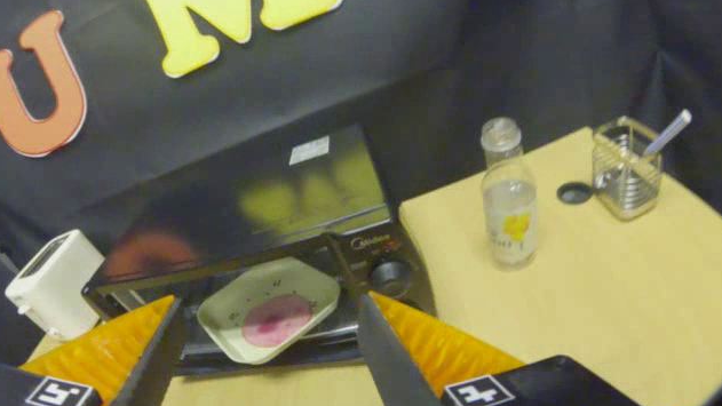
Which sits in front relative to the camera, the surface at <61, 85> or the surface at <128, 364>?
the surface at <128, 364>
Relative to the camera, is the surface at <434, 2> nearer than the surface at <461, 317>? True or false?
False
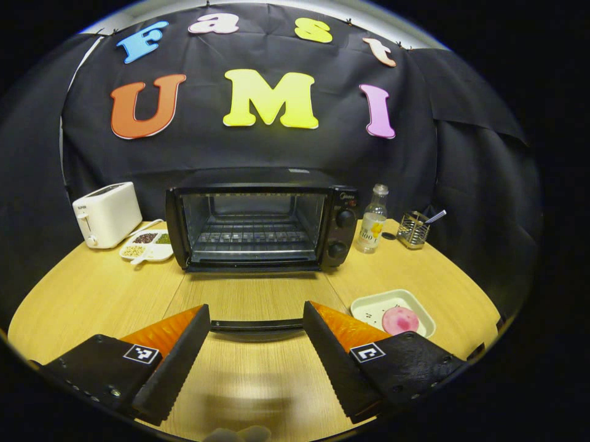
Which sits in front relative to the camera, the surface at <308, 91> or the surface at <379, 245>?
the surface at <379, 245>
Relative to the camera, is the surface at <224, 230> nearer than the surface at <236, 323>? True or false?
False
